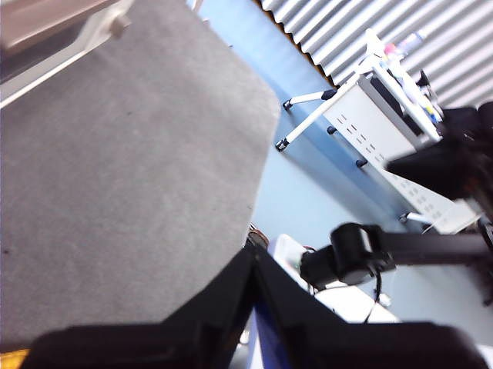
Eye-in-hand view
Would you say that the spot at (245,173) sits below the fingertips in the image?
No.
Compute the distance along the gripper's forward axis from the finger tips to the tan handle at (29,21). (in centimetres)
13.5 centimetres.
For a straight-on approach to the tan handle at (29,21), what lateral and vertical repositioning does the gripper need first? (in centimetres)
14.0 centimetres to the left, then 9.1 centimetres up.
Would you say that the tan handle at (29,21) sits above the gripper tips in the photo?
Yes.
